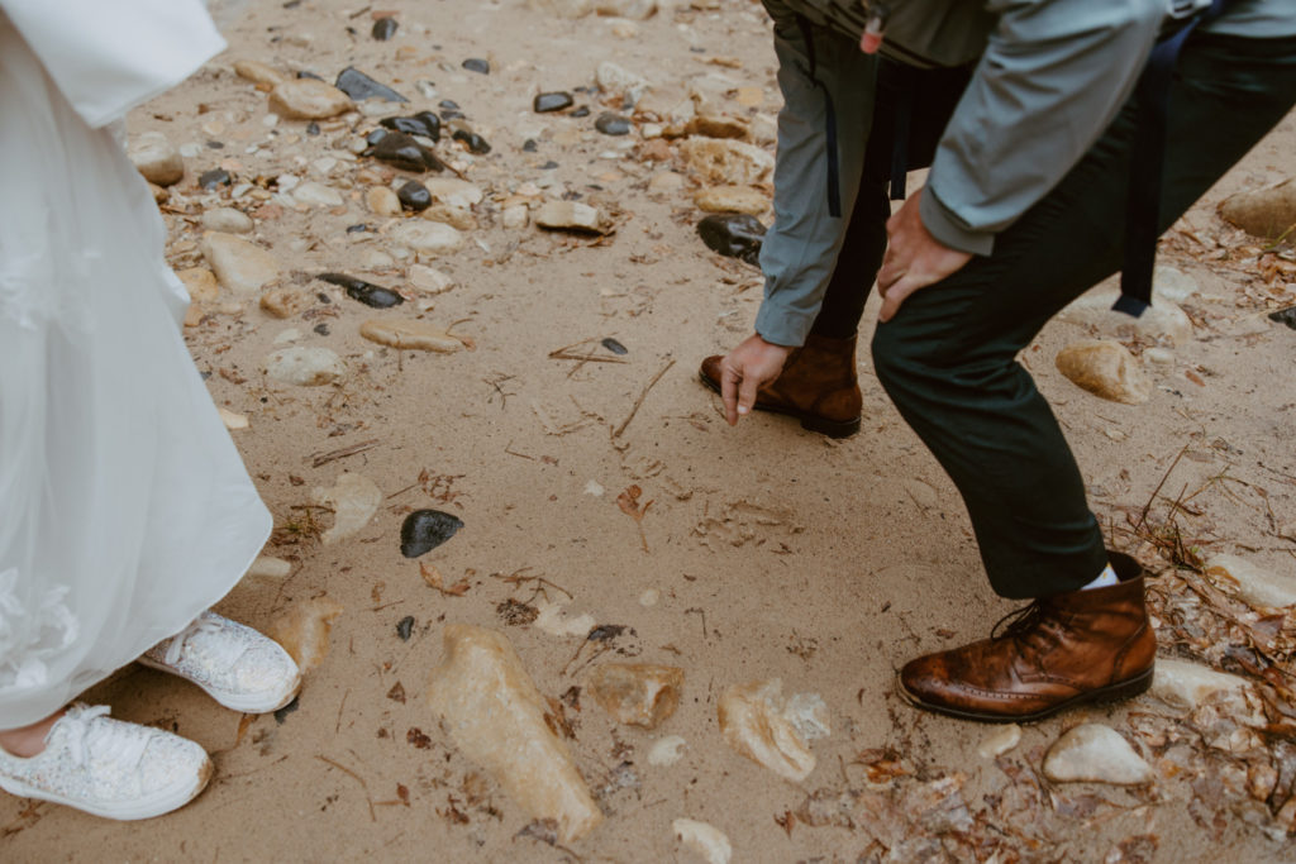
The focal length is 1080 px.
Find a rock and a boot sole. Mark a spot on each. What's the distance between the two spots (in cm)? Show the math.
Rock: at (508, 728), depth ~ 127.9 cm
Boot sole: at (1038, 715), depth ~ 129.3 cm
Gap in the image plane ~ 63.2 cm
Depth gap = 129.3 - 127.9 = 1.4 cm
Total distance = sqrt(gap in the image plane**2 + depth gap**2) = sqrt(63.2**2 + 1.4**2) = 63.2 cm
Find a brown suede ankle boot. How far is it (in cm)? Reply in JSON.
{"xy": [1044, 658], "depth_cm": 127.7}
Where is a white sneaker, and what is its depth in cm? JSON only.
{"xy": [229, 663], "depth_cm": 128.3}
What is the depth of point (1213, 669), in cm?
137.4
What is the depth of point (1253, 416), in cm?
181.9
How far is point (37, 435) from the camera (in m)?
1.091
